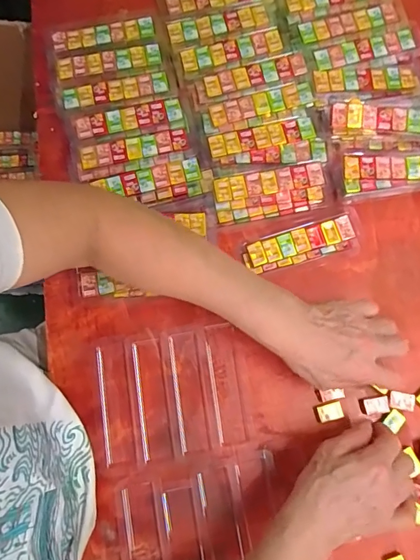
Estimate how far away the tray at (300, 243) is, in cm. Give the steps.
Edges: (243, 261), (353, 228)
Real size ~ 12.9 cm
Size in pixels = sqrt((353 - 243)**2 + (261 - 228)**2) = 115 px
Focal length ~ 410 px
Depth = focal length * real size / size in pixels = 410 * 12.9 / 115 = 46.0 cm
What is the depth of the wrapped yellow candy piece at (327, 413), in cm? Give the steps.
Edges: (315, 415), (342, 409)
Real size ~ 2.9 cm
Size in pixels = sqrt((342 - 315)**2 + (415 - 409)**2) = 28 px
Depth = focal length * real size / size in pixels = 410 * 2.9 / 28 = 42.5 cm
